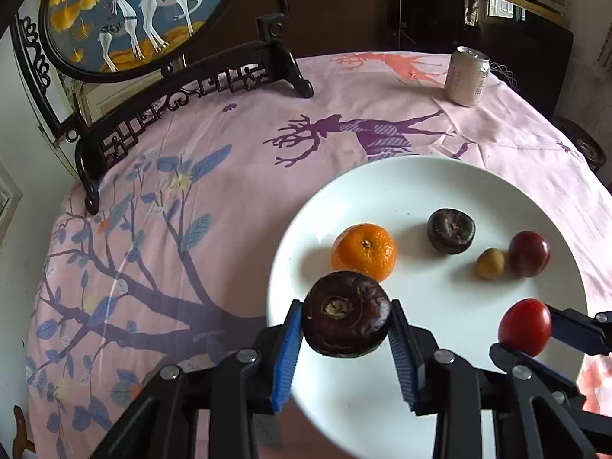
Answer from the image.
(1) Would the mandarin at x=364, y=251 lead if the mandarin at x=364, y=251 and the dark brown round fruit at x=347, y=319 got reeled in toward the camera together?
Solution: no
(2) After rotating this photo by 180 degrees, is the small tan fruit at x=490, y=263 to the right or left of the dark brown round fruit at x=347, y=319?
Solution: left
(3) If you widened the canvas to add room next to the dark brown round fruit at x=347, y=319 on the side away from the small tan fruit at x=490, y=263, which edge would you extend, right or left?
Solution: left
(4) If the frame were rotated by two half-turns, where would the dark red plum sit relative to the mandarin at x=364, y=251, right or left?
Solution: right
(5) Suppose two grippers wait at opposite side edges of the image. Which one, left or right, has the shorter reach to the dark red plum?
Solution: right
